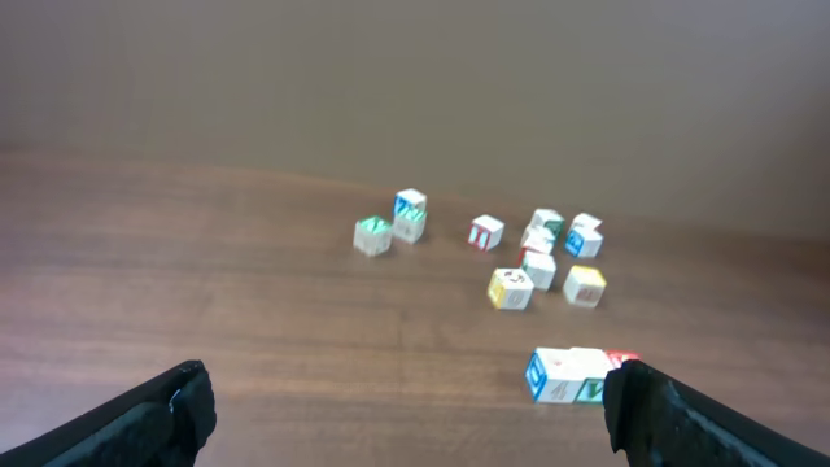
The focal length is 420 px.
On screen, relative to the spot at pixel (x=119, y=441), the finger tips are higher.
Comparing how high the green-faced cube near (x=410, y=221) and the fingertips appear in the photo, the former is higher.
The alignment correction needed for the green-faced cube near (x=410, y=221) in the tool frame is 0.006 m left and 0.129 m down.
